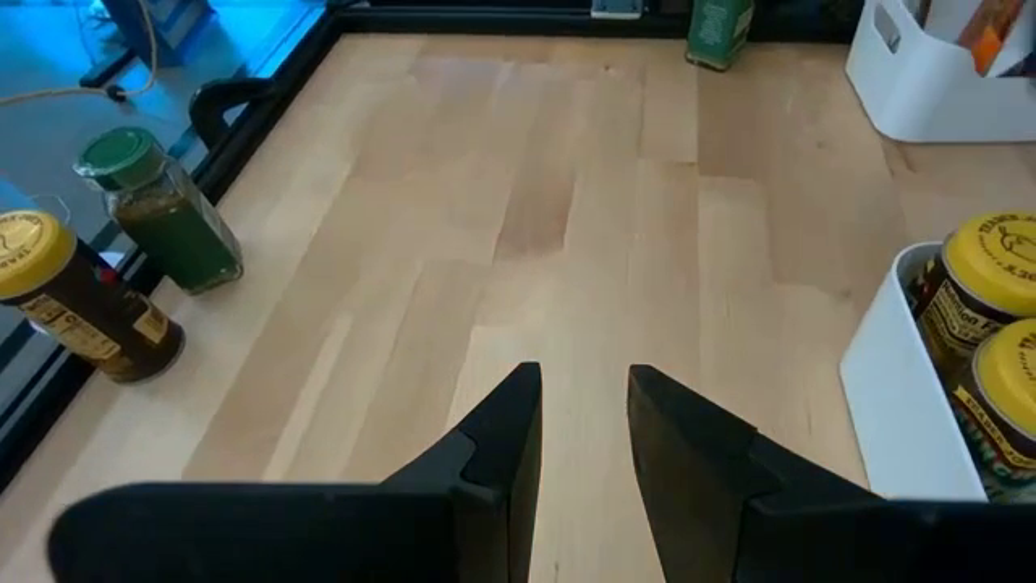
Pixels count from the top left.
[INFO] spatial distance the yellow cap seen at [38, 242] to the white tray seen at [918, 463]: 421 millimeters
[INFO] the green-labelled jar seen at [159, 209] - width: 49 millimeters
